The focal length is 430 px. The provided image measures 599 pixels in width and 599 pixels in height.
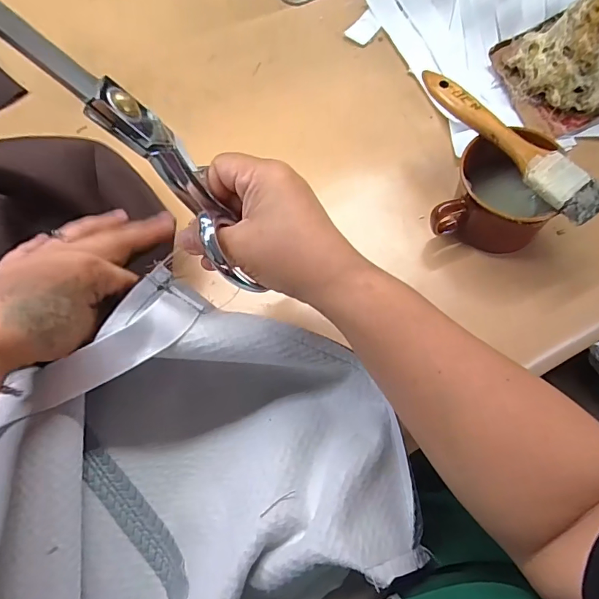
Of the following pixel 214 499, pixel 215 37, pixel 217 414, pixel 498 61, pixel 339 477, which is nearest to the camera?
pixel 339 477

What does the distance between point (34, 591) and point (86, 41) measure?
48.5cm

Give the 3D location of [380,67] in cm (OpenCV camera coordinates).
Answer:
(8.6, -23.9, 44.9)

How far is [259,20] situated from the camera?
47.5 cm

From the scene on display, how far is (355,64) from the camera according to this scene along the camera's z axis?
0.453 metres

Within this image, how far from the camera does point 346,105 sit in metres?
0.434

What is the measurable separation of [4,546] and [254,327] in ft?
0.631

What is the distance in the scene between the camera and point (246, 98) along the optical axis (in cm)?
44.4

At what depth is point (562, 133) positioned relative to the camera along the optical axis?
399 millimetres

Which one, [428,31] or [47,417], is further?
[428,31]

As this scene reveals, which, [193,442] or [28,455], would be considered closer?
[28,455]

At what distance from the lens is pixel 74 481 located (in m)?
0.277

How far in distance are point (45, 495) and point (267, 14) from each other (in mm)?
480

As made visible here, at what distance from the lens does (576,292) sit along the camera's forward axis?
13.20 inches

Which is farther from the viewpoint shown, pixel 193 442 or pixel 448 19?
pixel 448 19

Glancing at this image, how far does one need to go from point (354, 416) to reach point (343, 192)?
0.689 feet

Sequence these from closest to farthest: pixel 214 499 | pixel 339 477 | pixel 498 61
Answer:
pixel 339 477
pixel 214 499
pixel 498 61

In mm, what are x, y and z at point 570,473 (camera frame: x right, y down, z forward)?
(137, 88, 200)

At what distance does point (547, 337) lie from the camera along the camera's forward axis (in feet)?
1.082

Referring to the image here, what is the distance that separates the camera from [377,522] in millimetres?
261

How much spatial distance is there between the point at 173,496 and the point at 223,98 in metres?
0.362

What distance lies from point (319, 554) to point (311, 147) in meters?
0.340

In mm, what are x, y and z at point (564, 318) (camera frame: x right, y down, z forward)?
(218, 16, 332)
